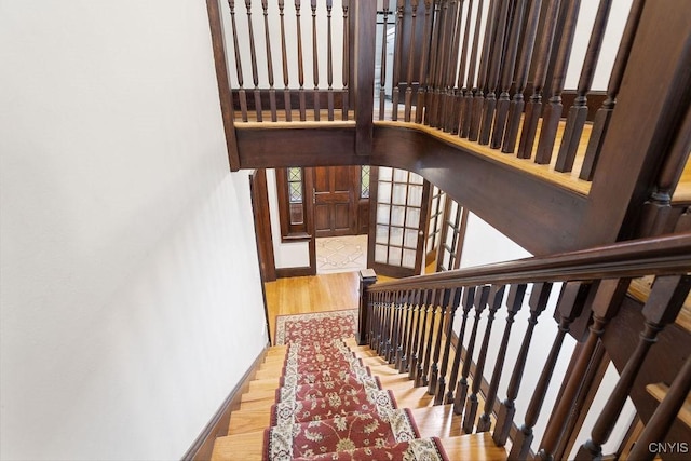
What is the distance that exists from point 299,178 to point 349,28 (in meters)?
3.25

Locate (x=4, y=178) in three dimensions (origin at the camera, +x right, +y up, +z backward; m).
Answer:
(-0.67, 0.10, -0.63)

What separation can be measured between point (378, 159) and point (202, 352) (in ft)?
5.60

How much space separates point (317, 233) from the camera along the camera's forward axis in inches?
258

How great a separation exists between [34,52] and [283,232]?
4523mm

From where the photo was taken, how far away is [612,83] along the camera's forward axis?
0.79m

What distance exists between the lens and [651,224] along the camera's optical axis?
737 mm

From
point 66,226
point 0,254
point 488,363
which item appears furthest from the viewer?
point 488,363

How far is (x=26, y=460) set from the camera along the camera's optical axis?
2.22 ft

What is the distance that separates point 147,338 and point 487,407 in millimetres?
1279

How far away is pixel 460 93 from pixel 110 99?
146 centimetres

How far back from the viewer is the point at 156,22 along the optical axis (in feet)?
4.01

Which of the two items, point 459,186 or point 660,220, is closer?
point 660,220

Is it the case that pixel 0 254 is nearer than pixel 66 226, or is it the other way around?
pixel 0 254

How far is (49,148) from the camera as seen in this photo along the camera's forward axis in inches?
28.8

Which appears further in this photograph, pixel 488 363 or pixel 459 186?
pixel 488 363

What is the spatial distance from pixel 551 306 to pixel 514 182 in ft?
5.10

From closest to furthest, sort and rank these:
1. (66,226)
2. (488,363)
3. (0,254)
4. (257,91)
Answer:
(0,254)
(66,226)
(257,91)
(488,363)

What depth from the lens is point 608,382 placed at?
1.83 metres

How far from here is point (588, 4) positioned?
6.93 ft

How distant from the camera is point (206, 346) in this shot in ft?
5.60

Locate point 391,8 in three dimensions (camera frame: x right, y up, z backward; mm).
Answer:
(737, 3573, -5105)

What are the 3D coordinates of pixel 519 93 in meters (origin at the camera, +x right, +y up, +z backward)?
(0.64, 0.50, -1.17)
